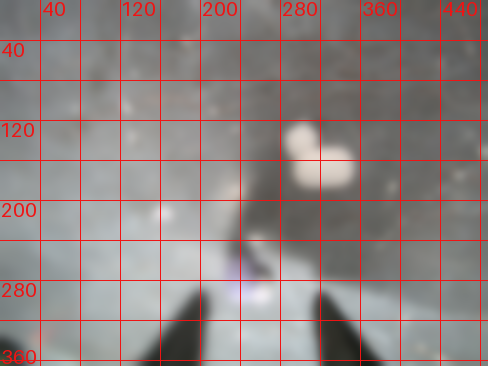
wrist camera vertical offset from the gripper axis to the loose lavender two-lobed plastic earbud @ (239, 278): 0.5 cm up.
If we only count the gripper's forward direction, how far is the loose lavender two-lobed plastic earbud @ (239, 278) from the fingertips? 0.7 cm.
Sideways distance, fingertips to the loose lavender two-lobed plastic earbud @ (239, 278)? 1.0 cm to the left.
